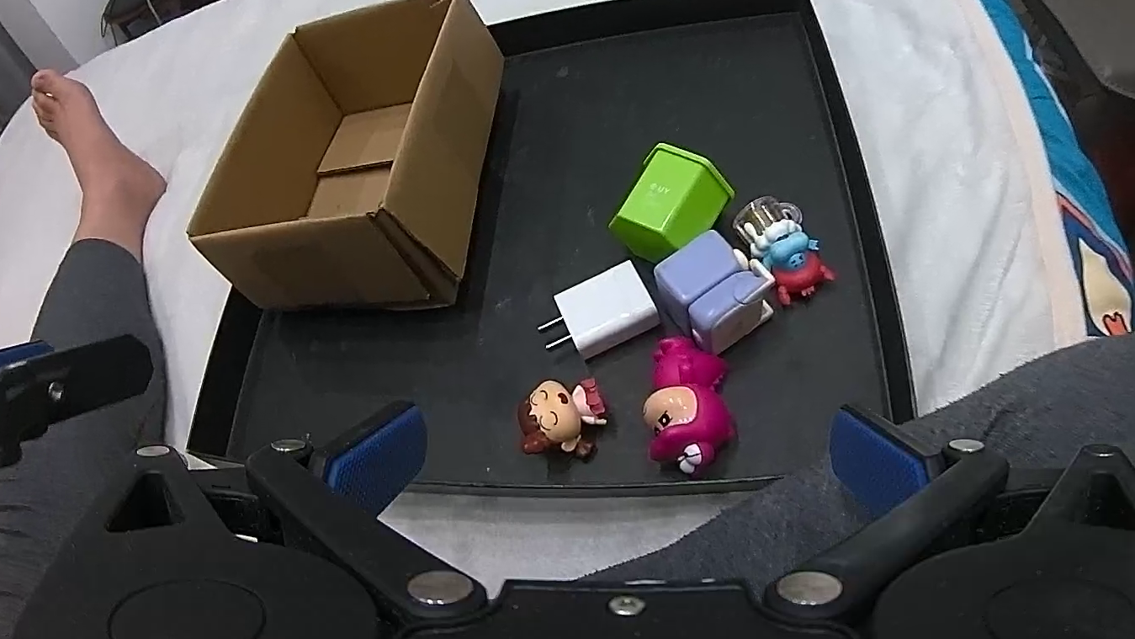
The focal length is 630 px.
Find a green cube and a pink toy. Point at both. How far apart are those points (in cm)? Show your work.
Green cube: pixel (681, 192), depth: about 31.7 cm
Pink toy: pixel (690, 420), depth: about 27.1 cm
Offset across the image: about 10.5 cm
Depth offset = 31.7 - 27.1 = 4.6 cm
Total distance = sqrt(offset across the image^2 + depth offset^2) = sqrt(10.5^2 + 4.6^2) = 11.5 cm
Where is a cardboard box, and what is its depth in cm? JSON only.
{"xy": [339, 192], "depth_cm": 42.9}
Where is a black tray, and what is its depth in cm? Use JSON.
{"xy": [727, 74], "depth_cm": 41.9}
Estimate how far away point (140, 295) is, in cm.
43.1
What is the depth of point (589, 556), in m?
0.276
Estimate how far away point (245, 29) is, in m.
0.698
